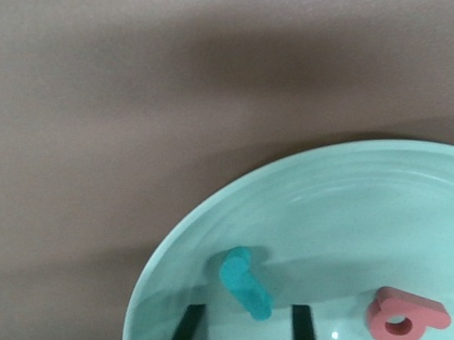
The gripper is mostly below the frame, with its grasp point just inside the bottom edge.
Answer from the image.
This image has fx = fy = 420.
**Check whether the blue plate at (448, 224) lies right of the TCP. (Y/N)**
Y

**For pointing straight at the blue plate, is the needed shift up or down in the camera frame?**
Up

